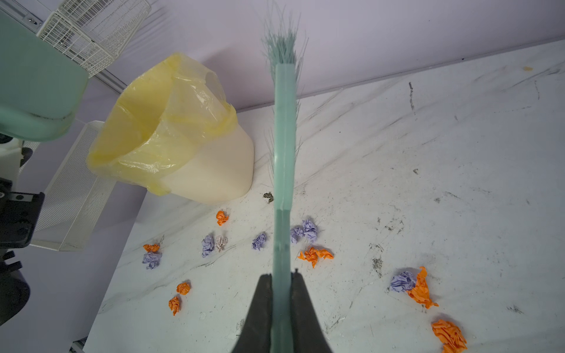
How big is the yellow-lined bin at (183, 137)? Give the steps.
Actual size ~ 26.6 cm
Opposite edges: (161, 195), (206, 66)
Size in pixels = sqrt((206 - 161)**2 + (195 - 66)**2) = 137 px
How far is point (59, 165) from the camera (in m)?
0.556
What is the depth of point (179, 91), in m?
0.325
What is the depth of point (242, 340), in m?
0.061
